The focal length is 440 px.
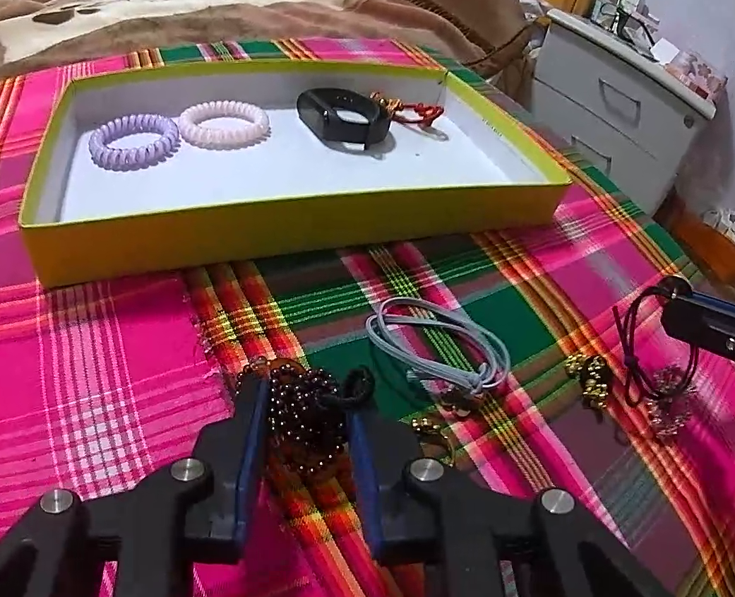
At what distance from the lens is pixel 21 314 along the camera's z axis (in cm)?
13.2

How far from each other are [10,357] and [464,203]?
210 millimetres

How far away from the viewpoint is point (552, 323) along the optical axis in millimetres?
201

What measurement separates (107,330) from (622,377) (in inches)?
9.15

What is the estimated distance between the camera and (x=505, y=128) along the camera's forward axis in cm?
27.4

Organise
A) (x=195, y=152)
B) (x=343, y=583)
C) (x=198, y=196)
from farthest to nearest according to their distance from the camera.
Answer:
(x=195, y=152) > (x=198, y=196) > (x=343, y=583)

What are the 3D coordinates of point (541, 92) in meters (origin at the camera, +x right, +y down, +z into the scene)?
(0.395, -0.439, 0.821)

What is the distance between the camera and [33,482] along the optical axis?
0.322 feet

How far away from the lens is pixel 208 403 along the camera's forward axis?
13.6 cm

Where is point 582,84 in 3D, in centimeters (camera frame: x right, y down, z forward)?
(46.6, -43.2, 75.0)

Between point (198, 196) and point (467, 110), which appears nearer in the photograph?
point (198, 196)

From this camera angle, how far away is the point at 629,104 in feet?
2.30

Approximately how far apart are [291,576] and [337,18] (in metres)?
0.77

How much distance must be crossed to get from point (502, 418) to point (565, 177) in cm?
15.3

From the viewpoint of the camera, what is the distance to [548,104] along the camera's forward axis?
822 mm

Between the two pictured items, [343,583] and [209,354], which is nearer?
[343,583]

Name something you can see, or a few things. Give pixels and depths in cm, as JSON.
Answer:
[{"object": "tray", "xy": [286, 232], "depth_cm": 17.5}]

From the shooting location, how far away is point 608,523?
0.450 ft
